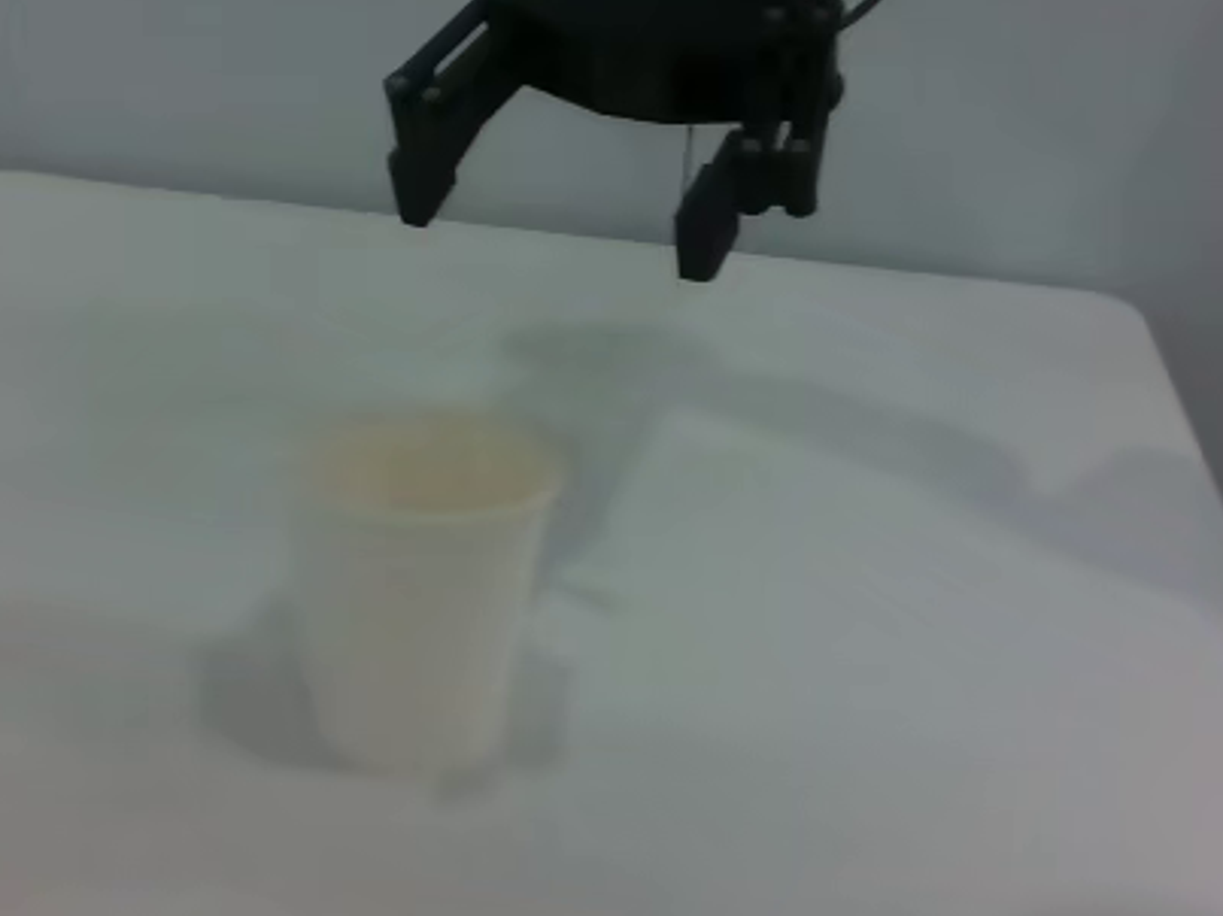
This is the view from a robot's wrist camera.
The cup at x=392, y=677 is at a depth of 46.1 centimetres.
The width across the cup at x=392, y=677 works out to 6.0 centimetres.
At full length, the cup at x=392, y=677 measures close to 9.5 centimetres.
